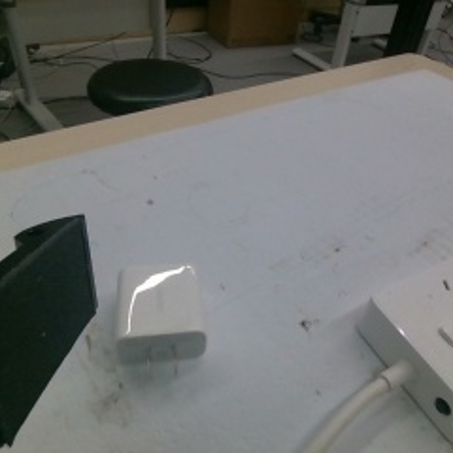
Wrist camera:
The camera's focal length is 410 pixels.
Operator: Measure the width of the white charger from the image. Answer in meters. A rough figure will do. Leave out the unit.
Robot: 0.04
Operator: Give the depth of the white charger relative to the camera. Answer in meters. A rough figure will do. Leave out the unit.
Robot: 0.21
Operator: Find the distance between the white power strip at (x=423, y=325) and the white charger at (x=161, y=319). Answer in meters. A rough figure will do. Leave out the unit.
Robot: 0.14
